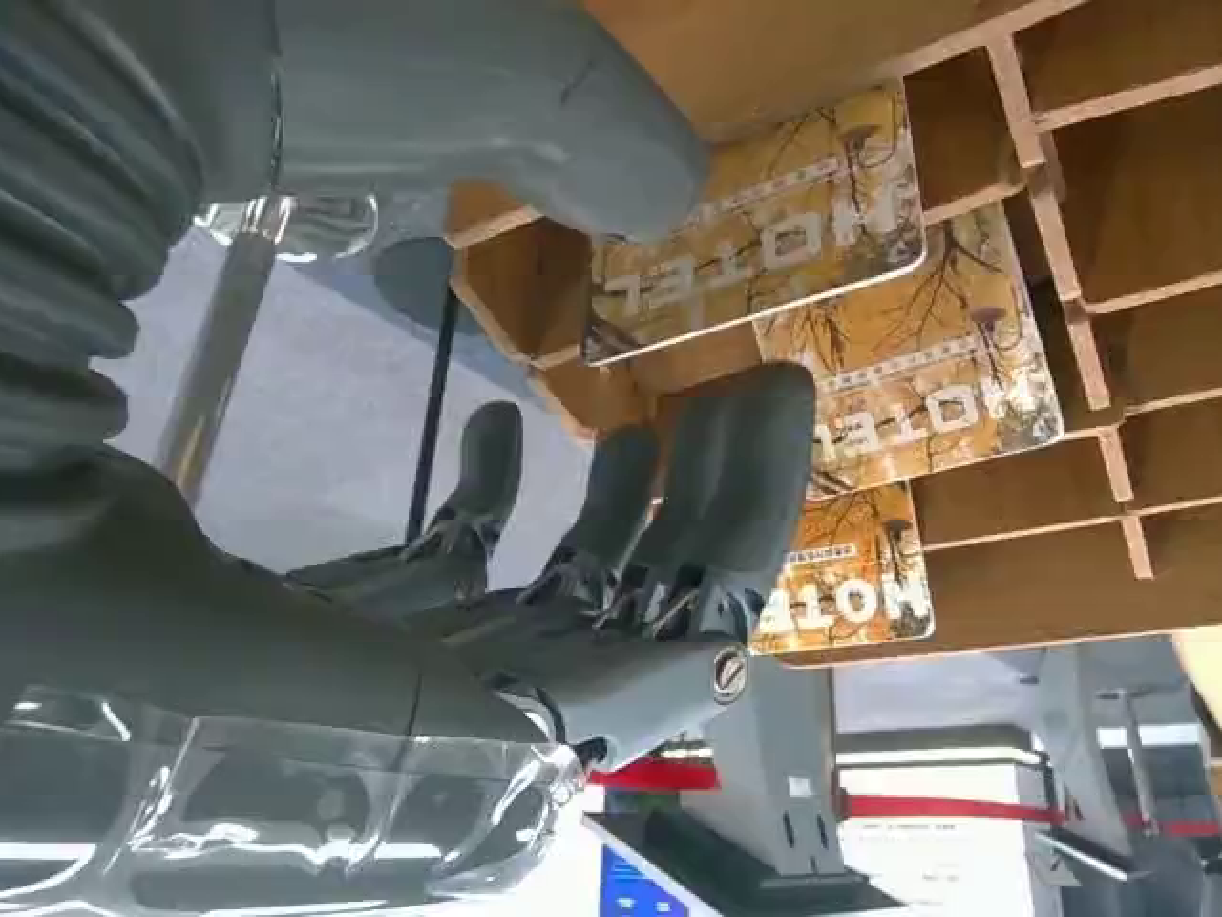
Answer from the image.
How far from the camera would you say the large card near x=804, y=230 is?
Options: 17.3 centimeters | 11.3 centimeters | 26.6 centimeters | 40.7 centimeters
11.3 centimeters
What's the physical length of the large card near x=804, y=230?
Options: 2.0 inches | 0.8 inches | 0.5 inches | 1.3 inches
2.0 inches
